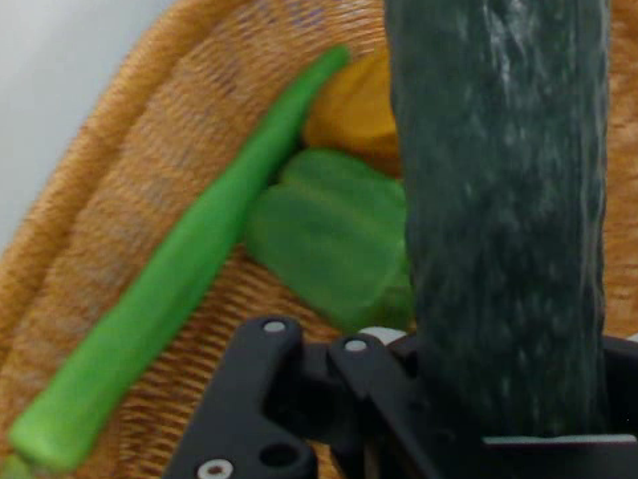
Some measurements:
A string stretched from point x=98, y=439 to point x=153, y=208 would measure 4.2 in.
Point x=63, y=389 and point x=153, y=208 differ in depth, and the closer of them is point x=63, y=389.
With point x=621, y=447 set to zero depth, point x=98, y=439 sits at 9.4 in.
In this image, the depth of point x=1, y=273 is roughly 13.1 in.
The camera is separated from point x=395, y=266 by 12.2 in.
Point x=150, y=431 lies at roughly 14.5 in from the camera.
